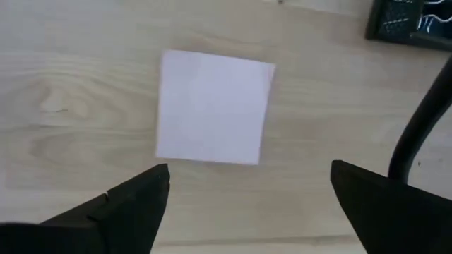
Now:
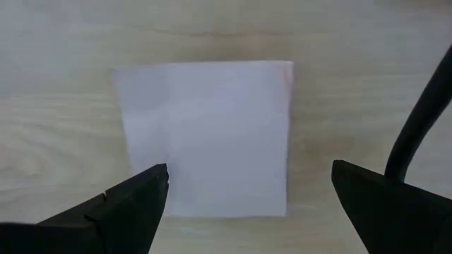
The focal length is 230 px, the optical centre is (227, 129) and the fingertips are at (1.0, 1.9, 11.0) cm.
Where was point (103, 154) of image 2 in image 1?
[140, 108]
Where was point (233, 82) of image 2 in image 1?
[237, 72]
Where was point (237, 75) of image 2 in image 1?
[240, 68]
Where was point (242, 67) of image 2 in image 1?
[244, 63]
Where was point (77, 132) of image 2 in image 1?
[126, 90]
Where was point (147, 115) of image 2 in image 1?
[178, 85]
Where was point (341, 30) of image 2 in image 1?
[308, 51]
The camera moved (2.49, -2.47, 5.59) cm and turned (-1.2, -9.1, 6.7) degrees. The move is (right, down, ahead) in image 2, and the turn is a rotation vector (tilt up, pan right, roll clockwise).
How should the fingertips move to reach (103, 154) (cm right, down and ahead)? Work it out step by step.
Match in image 1: (140, 108)
Lens distortion: small
With the camera's turn undone = (140, 108) rotated by (1.2, 9.1, -6.7) degrees = (178, 112)
Disparity in x = 178 - 103 = 75 px
Pixels from centre = 178 - 227 = -49 px
Depth = (focal length * move right - pixels from centre * move ahead) / disparity = (230 * 2.49 - (-49) * 5.59) / 75 = (572.7 - (-273.91)) / 75 = 846.61 / 75 = 11.3 cm
Right of the camera = (x - centre x) * depth / focal length = (103 - 227) * 11.3 / 230 = -6.1 cm
Down from the camera = (y - centre y) * depth / focal length = (154 - 129) * 11.3 / 230 = 1.2 cm
From the fingertips = (right, down, depth) - fingertips = (-6.1, 1.2, 11.3) - (1.0, 1.9, 11.0) = (-7.1, -0.7, 0.3) cm
If I closed now, would that point be between the fingertips? no
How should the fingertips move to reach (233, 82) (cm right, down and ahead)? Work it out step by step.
Match in image 1: (237, 72)
Lens distortion: small
With the camera's turn undone = (237, 72) rotated by (1.2, 9.1, -6.7) degrees = (267, 63)
Disparity in x = 267 - 233 = 34 px
Pixels from centre = 267 - 227 = 40 px
Depth = (focal length * move right - pixels from centre * move ahead) / disparity = (230 * 2.49 - 40 * 5.59) / 34 = (572.7 - 223.6) / 34 = 349.1 / 34 = 10.3 cm
Right of the camera = (x - centre x) * depth / focal length = (233 - 227) * 10.3 / 230 = 0.3 cm
Down from the camera = (y - centre y) * depth / focal length = (82 - 129) * 10.3 / 230 = -2.1 cm
From the fingertips = (right, down, depth) - fingertips = (0.3, -2.1, 10.3) - (1.0, 1.9, 11.0) = (-0.7, -4.0, -0.7) cm
If I closed now, would that point be between the fingertips? no
